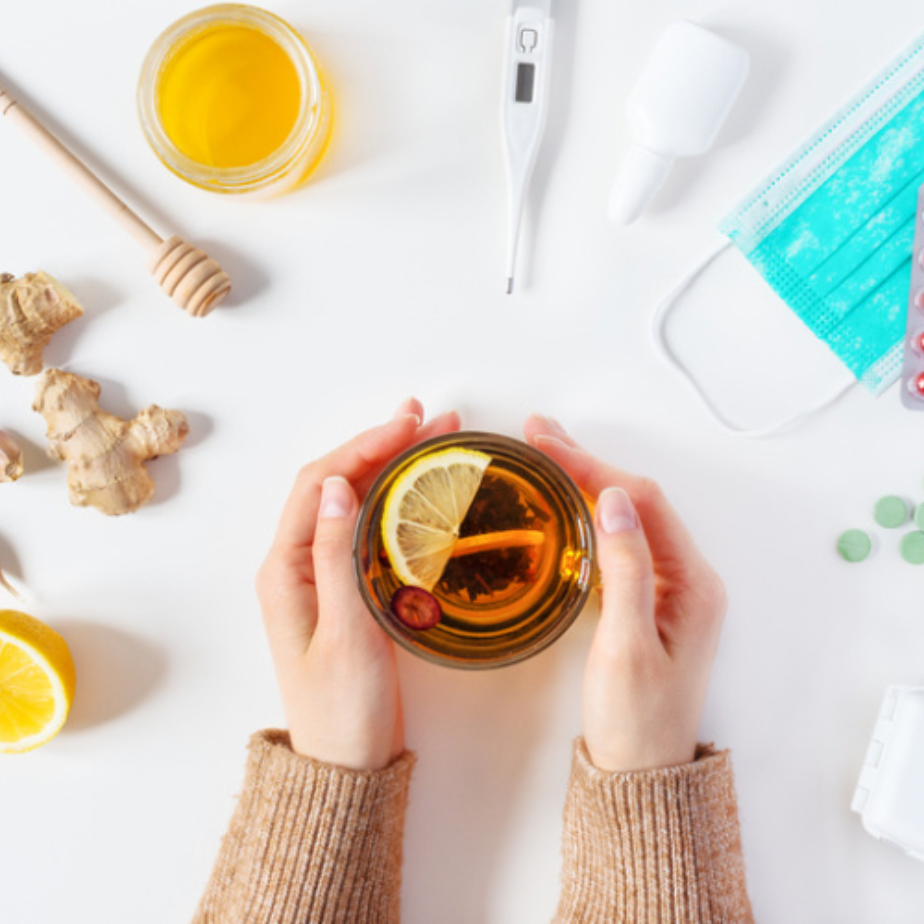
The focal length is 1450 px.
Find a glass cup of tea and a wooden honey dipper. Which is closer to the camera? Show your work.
Glass cup of tea: at (474, 549), depth ≈ 50.3 cm
Wooden honey dipper: at (167, 254), depth ≈ 59.6 cm
Depths: 50.3 < 59.6
Closer: glass cup of tea
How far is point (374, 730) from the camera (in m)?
0.583
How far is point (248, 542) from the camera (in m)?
0.618
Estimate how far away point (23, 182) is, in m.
0.617
